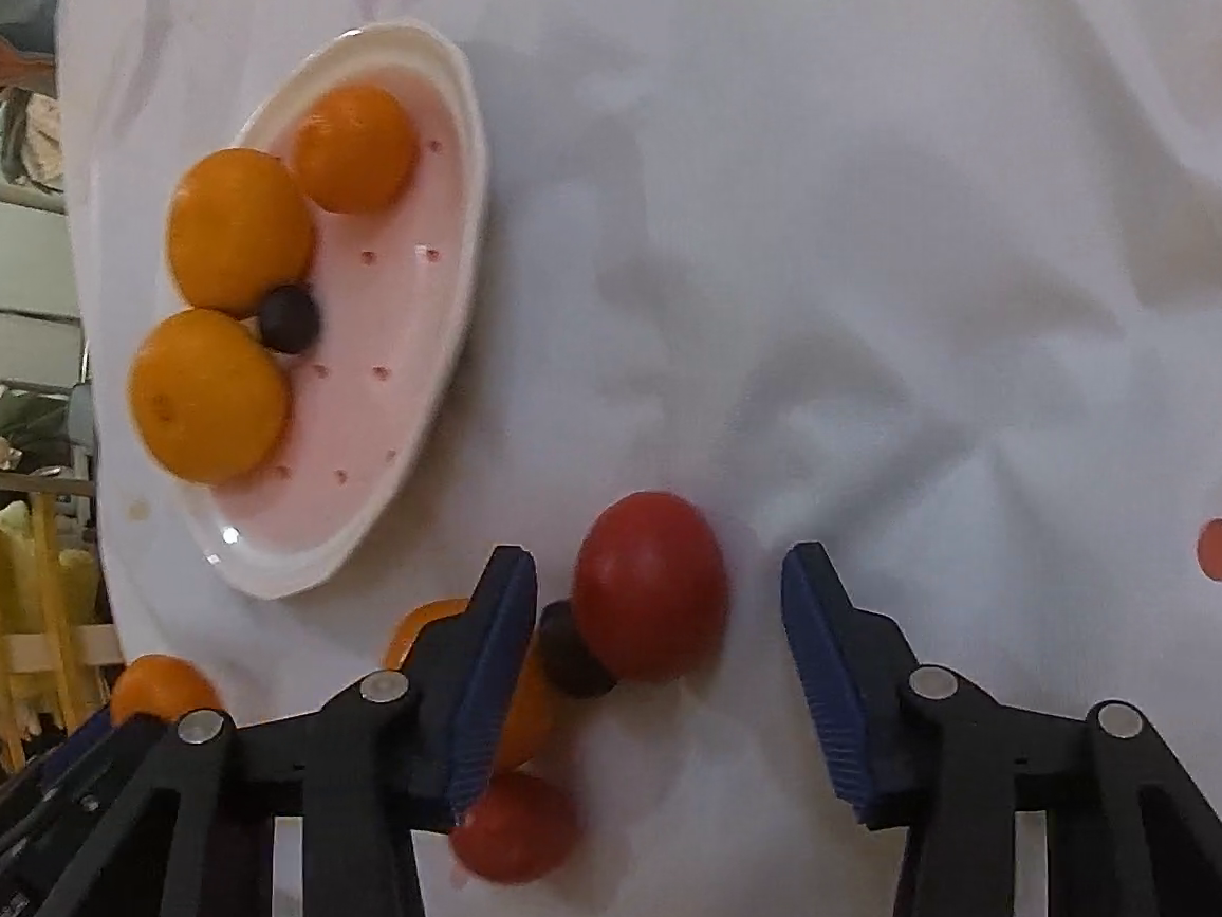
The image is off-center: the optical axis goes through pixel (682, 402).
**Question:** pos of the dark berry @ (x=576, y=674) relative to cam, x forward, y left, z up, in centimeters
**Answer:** (13.1, 1.8, -6.0)

